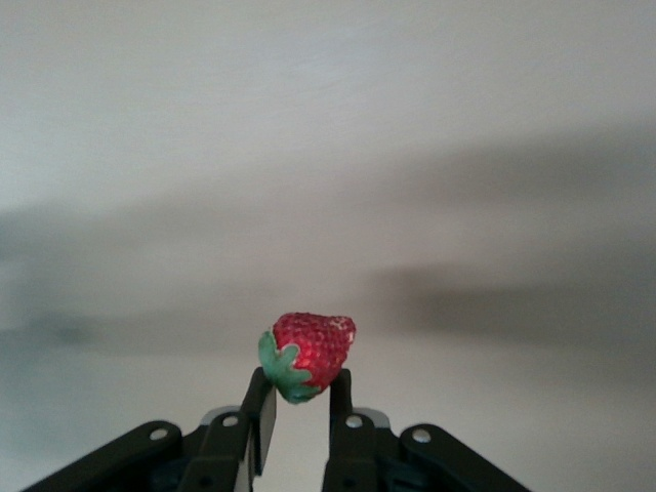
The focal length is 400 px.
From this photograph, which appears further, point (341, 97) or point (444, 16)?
point (341, 97)

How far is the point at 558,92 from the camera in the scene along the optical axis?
0.623 feet

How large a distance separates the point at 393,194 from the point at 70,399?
34.9cm

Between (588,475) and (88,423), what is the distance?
404mm

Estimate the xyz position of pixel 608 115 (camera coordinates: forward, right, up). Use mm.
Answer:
(187, 132, 63)

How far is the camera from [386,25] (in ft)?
0.659

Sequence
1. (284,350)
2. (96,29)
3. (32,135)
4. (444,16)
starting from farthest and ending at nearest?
(32,135) → (96,29) → (444,16) → (284,350)

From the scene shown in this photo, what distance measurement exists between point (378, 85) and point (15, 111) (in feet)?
0.850

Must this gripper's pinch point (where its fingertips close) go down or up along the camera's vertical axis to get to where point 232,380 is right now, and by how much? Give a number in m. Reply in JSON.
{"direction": "down", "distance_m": 0.042}

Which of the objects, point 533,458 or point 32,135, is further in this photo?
point 32,135

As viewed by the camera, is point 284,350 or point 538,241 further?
point 538,241

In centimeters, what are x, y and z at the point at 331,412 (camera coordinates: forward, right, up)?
(12.7, 0.0, -5.3)

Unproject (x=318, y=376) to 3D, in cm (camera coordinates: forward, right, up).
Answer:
(13.5, -0.4, -4.4)

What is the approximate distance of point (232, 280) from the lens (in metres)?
0.273

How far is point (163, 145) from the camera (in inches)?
10.09

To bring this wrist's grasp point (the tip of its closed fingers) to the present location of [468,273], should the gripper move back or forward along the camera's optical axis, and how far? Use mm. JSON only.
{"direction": "forward", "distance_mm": 64}

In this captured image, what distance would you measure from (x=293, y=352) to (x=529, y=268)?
0.150 m

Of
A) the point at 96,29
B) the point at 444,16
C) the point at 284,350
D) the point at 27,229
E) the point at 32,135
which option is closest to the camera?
the point at 284,350

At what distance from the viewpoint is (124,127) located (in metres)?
0.260

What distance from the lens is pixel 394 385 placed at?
0.264 m

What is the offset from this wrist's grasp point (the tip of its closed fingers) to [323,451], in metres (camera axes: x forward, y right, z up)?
(0.134, 0.005, -0.094)

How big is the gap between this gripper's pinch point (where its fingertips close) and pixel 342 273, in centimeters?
9.8

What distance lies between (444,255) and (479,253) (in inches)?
0.75

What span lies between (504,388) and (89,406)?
349mm

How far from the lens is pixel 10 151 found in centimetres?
29.2

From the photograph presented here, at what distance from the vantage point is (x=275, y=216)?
25.0 centimetres

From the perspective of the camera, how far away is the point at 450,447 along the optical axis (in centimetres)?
10.4
